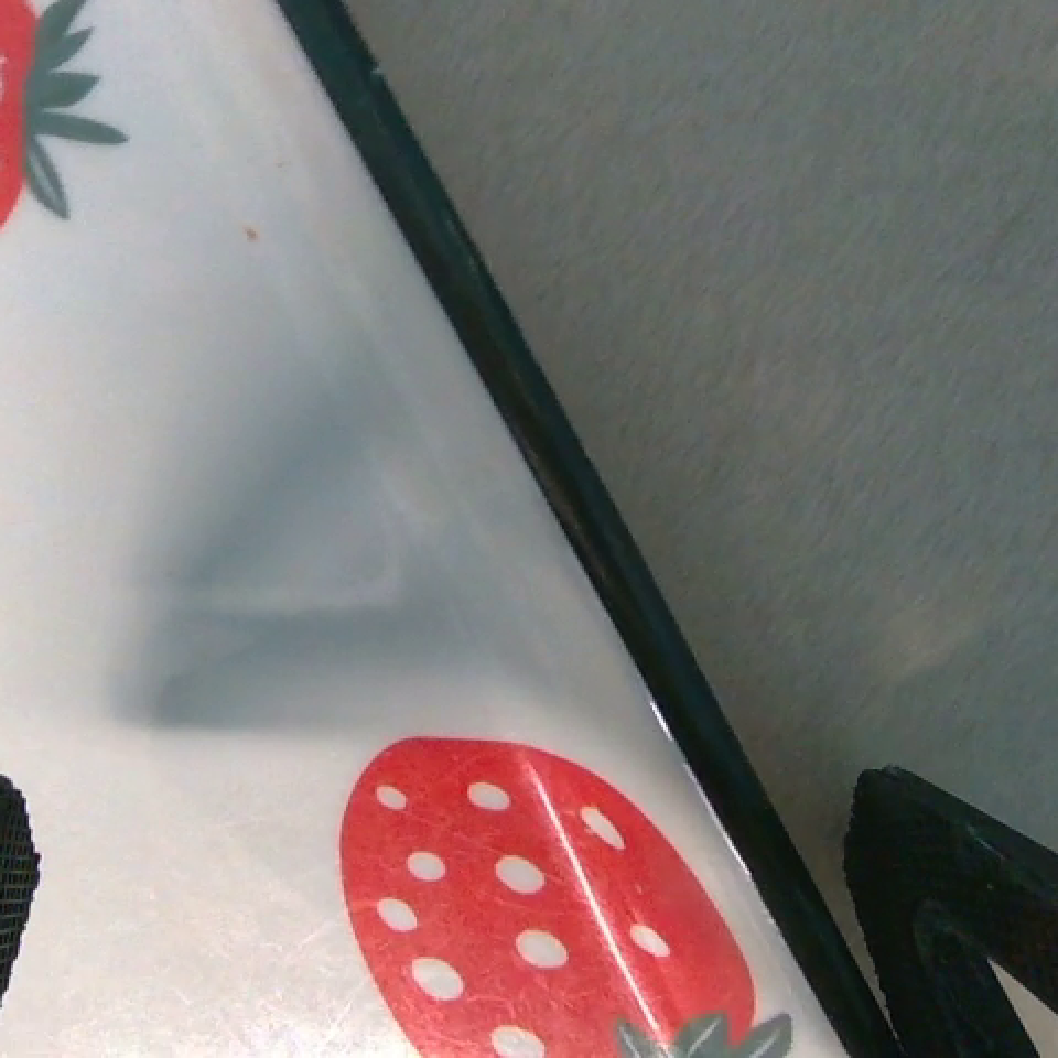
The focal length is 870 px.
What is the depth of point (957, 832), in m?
0.075
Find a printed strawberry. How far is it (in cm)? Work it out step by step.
Location: (527, 920)
Edge pixels: (347, 898), (708, 898)
Apparent size = 708 - 347 = 361 px
True size ≈ 4.4 cm
Distance = focal length × true size / apparent size = 870 × 4.4 / 361 = 10.6 cm
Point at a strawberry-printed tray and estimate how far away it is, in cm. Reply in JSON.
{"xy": [131, 501], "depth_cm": 11.1}
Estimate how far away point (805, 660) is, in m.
0.097
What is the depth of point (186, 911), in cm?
11.2
